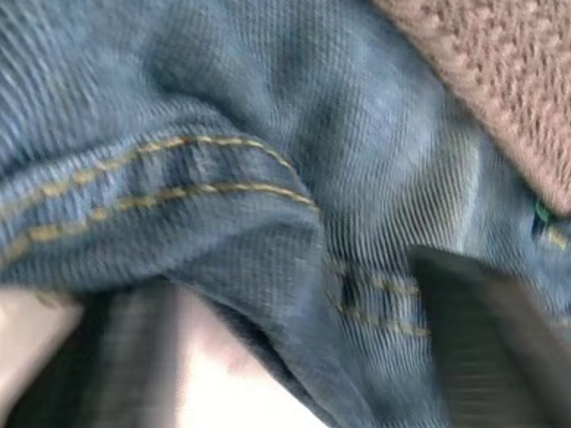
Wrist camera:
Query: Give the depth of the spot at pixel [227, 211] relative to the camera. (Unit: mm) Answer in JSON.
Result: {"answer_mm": 80}
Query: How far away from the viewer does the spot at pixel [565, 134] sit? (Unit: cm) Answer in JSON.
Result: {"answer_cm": 12.9}
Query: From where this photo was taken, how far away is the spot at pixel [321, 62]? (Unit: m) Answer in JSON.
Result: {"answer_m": 0.103}
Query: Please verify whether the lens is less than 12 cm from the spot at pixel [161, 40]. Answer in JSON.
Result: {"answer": true}
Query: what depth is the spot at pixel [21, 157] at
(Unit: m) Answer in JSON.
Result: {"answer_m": 0.061}
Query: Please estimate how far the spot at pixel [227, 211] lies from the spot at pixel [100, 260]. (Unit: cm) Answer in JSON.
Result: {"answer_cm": 1.8}
